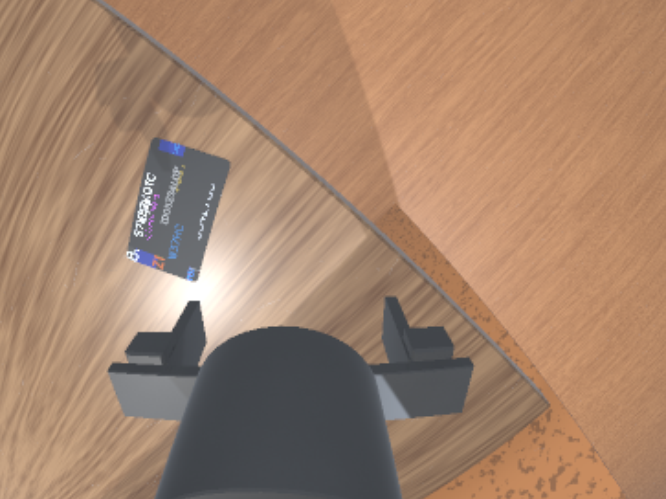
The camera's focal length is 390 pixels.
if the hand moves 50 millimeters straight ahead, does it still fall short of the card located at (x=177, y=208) yes
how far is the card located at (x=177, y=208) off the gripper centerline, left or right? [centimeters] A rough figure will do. left by 8
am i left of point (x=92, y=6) no
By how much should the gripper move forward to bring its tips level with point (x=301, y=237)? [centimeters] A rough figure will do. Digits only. 8
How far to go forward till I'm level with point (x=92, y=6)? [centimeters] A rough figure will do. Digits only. 8
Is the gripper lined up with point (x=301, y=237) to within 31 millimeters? yes
